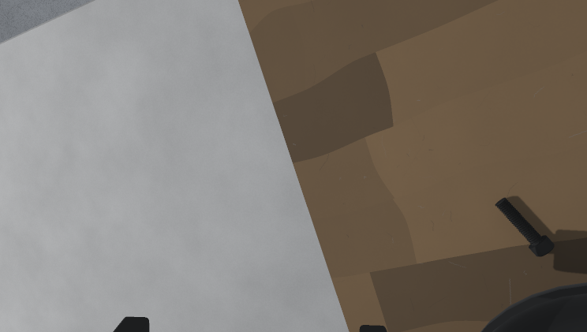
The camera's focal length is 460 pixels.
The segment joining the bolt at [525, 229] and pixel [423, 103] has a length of 0.07 m.
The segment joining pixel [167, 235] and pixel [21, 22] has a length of 1.19 m.
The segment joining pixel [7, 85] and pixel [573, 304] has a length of 0.38 m.
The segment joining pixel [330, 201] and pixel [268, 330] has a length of 0.09 m.
